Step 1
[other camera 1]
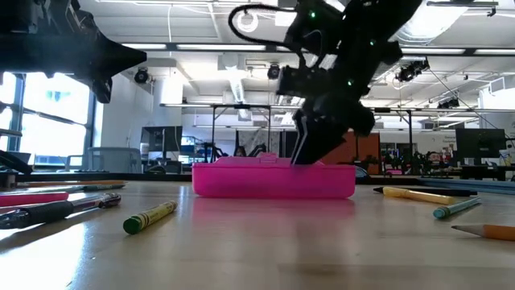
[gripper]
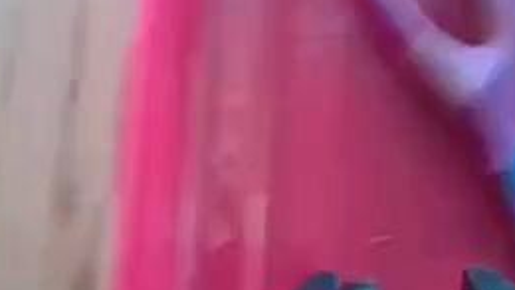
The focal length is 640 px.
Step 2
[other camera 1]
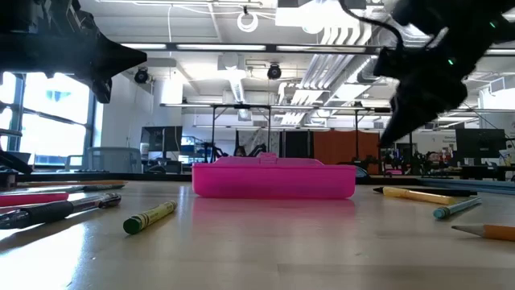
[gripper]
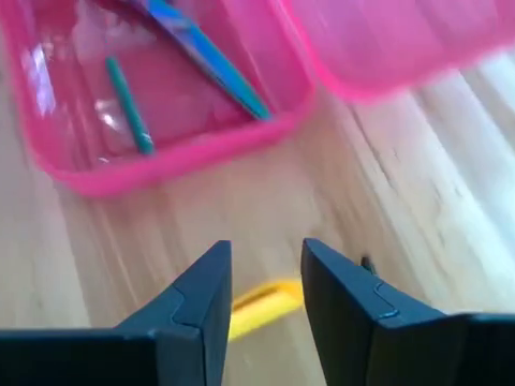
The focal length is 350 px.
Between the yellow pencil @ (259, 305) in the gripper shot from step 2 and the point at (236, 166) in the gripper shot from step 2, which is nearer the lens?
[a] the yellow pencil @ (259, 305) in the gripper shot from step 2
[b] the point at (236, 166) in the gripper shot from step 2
a
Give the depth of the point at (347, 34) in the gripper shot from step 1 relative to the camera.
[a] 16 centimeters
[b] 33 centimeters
a
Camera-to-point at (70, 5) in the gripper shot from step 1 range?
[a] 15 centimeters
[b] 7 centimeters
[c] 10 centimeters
a
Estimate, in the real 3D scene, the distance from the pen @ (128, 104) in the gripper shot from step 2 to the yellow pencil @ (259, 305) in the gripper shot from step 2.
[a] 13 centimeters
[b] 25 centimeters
a
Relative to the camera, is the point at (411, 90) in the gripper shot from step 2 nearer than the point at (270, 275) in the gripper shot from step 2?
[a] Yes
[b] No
b
